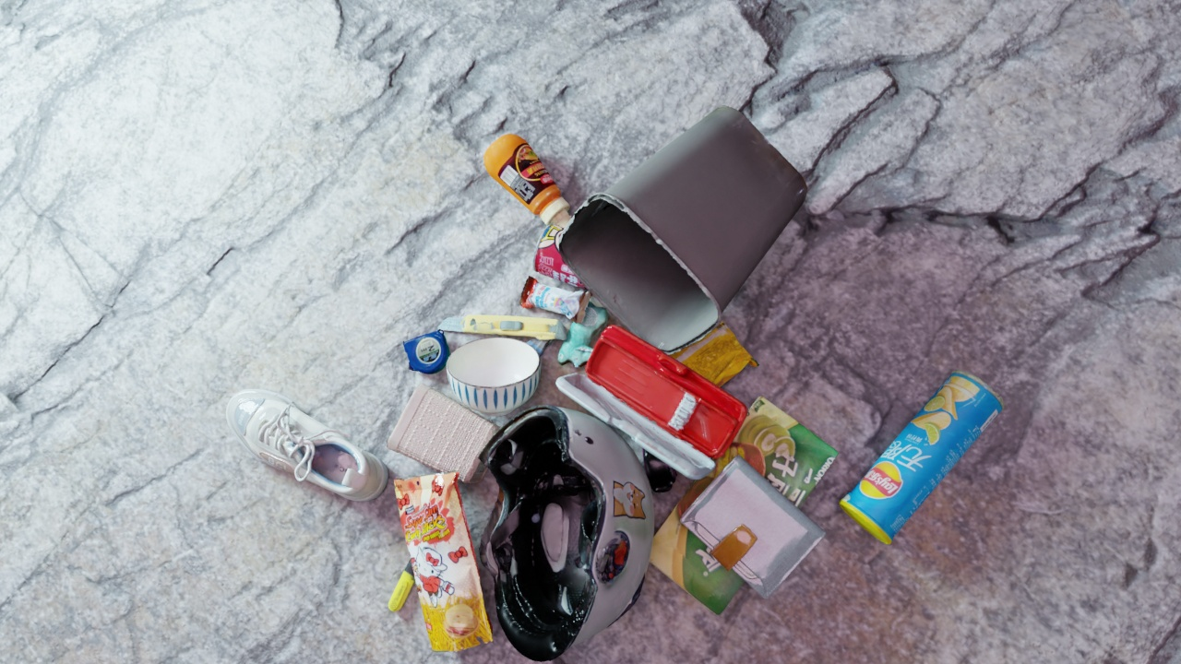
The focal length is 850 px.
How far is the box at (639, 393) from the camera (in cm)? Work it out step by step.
Opposite edges: (590, 355), (727, 447)
Real size parallel to the image plane ≈ 18.9 cm
Size in the image = √((727 − 590)² + (447 − 355)²) = 165 px
Depth = focal length × real size / size in the image = 850 × 18.9 / 165 = 97.4 cm
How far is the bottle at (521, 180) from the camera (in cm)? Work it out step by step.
Opposite edges: (492, 142), (569, 219)
Real size parallel to the image plane ≈ 14.5 cm
Size in the image = √((569 − 492)² + (219 − 142)²) = 109 px
Depth = focal length × real size / size in the image = 850 × 14.5 / 109 = 113.1 cm
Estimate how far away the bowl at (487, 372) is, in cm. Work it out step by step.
Opposite edges: (446, 372), (540, 372)
Real size parallel to the image plane ≈ 11.9 cm
Size in the image = 540 − 446 = 94 px
Depth = focal length × real size / size in the image = 850 × 11.9 / 94 = 107.6 cm
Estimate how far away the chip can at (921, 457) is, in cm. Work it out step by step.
Opposite edges: (985, 382), (861, 526)
Real size parallel to the image plane ≈ 22.0 cm
Size in the image = √((985 − 861)² + (526 − 382)²) = 190 px
Depth = focal length × real size / size in the image = 850 × 22.0 / 190 = 98.4 cm
